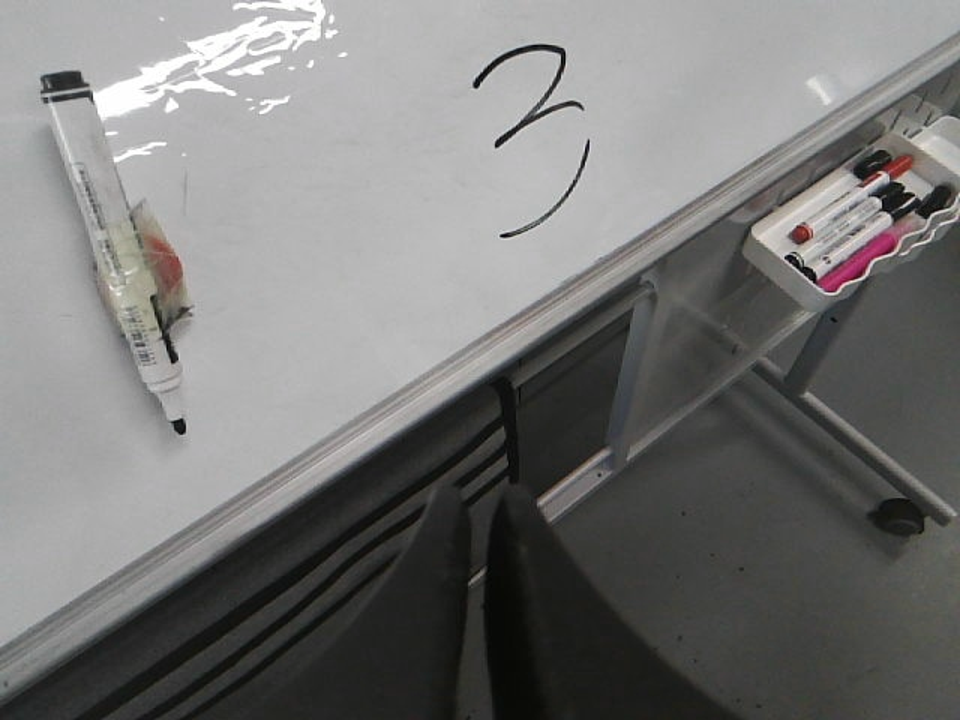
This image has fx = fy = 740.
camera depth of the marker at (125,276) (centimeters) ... 26.5
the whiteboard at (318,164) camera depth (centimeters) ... 31.4
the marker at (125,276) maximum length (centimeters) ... 13.6
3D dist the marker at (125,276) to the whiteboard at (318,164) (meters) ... 0.091
